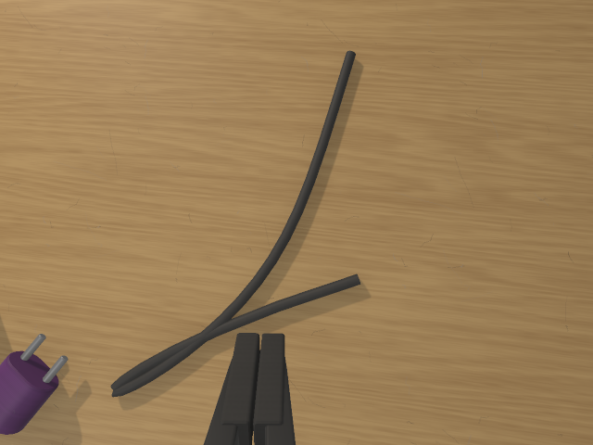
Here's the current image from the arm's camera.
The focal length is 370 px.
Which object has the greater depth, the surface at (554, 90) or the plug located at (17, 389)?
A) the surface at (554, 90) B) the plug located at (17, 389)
A) the surface at (554, 90)
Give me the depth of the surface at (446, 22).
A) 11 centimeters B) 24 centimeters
B) 24 centimeters
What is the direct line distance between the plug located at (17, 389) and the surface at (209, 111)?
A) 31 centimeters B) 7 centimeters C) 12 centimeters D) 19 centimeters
D) 19 centimeters
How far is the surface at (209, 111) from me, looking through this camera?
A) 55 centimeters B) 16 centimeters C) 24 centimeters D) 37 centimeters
C) 24 centimeters
